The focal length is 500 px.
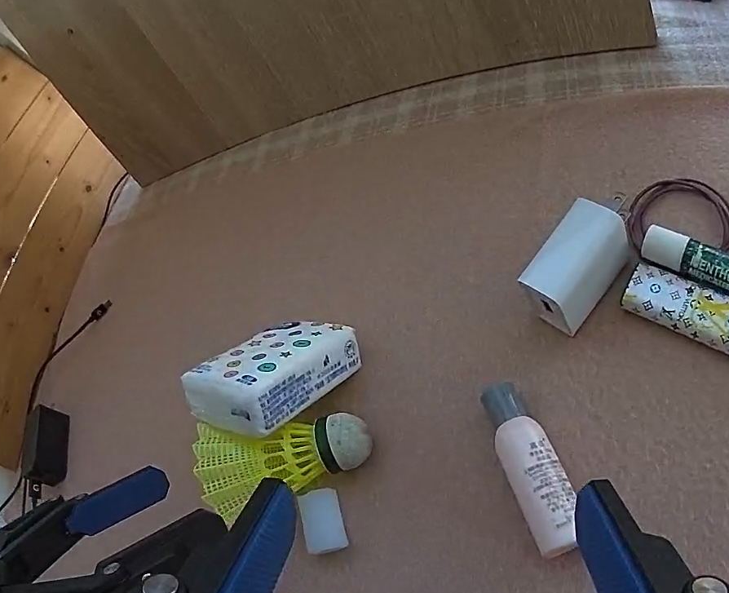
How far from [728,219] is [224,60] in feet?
1.272

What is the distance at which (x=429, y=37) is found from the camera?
12.59 inches

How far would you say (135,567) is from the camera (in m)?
0.145

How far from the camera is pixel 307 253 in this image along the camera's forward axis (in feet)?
1.076

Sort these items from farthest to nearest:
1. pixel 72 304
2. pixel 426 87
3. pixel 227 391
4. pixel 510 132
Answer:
pixel 72 304 → pixel 426 87 → pixel 510 132 → pixel 227 391

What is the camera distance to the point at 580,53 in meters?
0.286

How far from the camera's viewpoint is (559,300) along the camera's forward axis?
18.1 centimetres

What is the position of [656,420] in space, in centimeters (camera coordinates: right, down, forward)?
(11.3, 4.7, 16.8)

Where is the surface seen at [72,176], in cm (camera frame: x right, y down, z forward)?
(-38.6, -16.6, 57.1)

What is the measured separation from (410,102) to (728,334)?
0.895ft

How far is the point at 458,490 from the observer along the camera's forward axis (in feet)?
0.655

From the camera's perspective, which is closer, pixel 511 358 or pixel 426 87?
pixel 511 358

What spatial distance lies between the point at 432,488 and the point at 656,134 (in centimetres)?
21.5

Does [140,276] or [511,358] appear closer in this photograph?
[511,358]

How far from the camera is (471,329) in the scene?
0.768ft

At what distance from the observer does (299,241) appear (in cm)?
33.9

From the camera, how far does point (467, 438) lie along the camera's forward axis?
20.9 cm

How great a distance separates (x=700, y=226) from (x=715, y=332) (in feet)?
0.194

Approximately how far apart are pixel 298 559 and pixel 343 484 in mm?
47

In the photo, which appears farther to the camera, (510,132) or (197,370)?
(510,132)

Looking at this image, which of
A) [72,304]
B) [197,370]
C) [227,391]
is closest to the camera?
[227,391]

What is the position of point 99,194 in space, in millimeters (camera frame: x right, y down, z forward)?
(-358, -143, 601)

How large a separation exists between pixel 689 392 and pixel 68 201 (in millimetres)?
672
